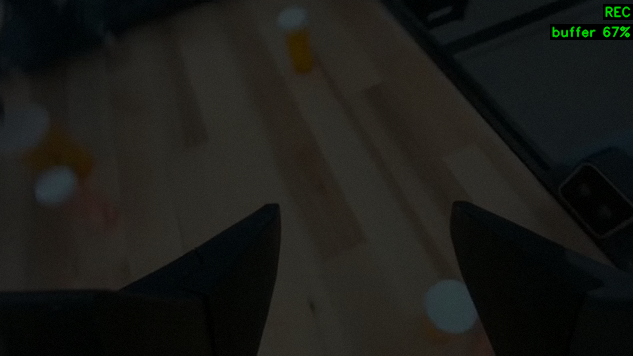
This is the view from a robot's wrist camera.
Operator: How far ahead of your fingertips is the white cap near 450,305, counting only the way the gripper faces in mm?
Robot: 56 mm
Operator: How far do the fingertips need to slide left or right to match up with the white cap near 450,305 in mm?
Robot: right 52 mm
